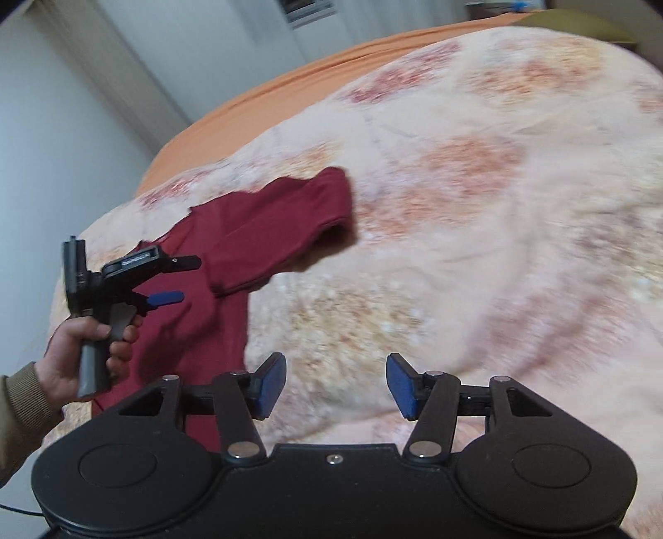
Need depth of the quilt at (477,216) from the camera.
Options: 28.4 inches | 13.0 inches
13.0 inches
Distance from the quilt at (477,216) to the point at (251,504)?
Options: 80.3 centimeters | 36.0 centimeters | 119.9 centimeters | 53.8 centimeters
36.0 centimeters
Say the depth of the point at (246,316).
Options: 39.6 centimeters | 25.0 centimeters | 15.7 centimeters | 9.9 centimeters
39.6 centimeters
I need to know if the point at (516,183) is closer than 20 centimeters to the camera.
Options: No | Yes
No
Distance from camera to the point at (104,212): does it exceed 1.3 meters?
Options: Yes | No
Yes
